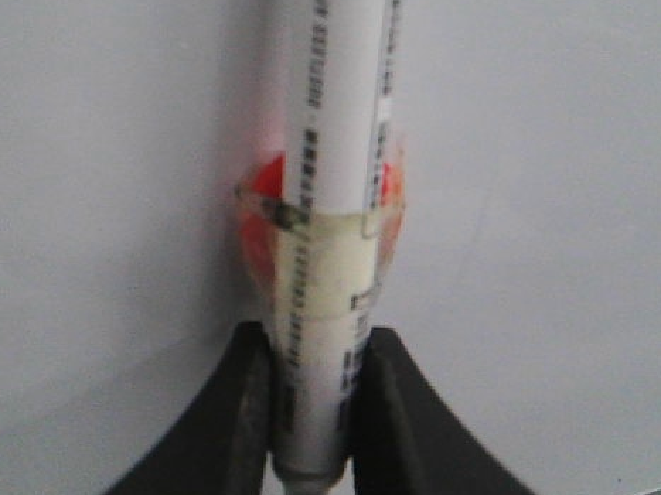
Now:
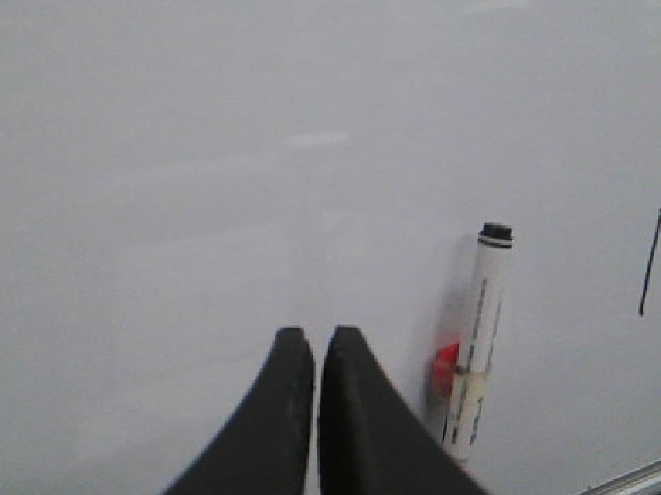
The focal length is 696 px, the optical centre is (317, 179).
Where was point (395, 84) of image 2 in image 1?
out of view
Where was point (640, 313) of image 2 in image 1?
out of view
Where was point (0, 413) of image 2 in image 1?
out of view
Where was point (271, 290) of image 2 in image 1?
out of view
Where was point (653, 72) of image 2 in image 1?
out of view
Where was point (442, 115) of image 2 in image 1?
out of view
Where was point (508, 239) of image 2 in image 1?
out of view
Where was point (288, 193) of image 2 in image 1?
out of view
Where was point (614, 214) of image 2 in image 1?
out of view
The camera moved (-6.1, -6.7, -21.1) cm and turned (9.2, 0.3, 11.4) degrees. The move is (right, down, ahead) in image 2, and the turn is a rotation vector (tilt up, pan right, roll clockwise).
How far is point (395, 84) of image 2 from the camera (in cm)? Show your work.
Same point in image 1: out of view, so can't triangulate
Depth by eye ~ 30.4 cm
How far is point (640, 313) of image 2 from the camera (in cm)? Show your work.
Same point in image 1: out of view, so can't triangulate
Depth by eye ~ 39.1 cm
